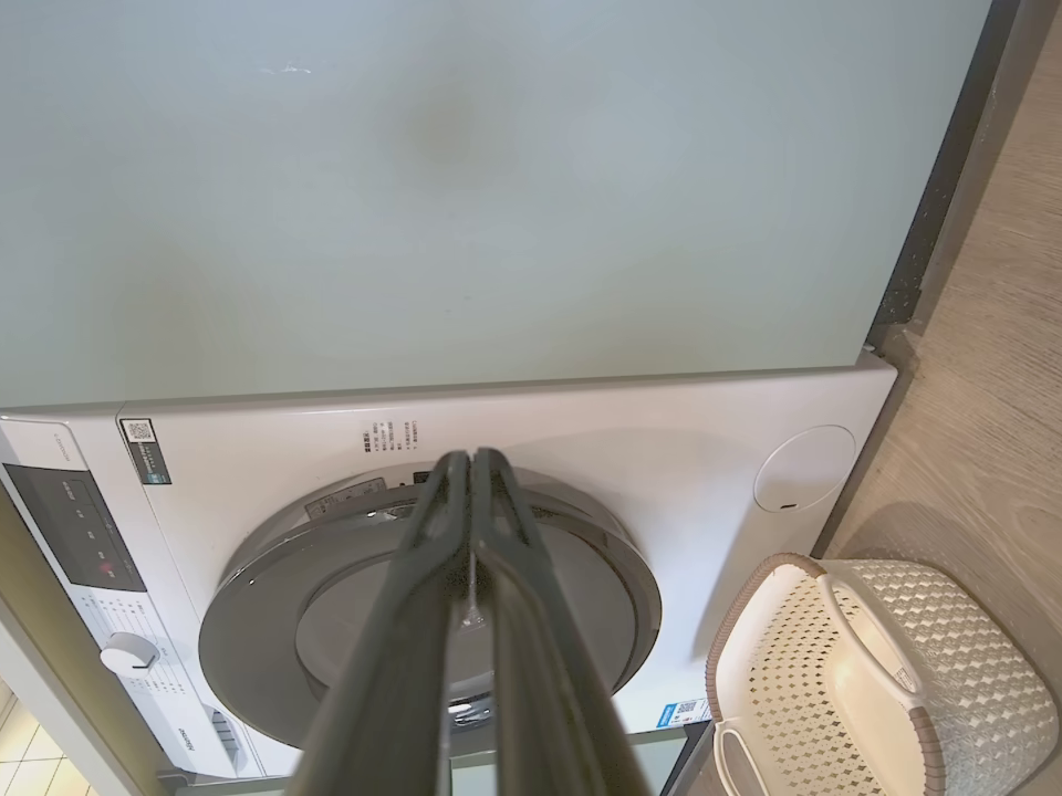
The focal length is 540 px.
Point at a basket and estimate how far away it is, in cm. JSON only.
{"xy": [870, 626], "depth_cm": 40.2}
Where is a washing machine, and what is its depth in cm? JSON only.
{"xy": [216, 510], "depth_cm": 46.0}
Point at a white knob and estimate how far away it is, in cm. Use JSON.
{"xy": [127, 653], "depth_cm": 54.1}
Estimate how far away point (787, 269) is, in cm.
41.6
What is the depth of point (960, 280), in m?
0.45
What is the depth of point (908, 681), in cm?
36.3
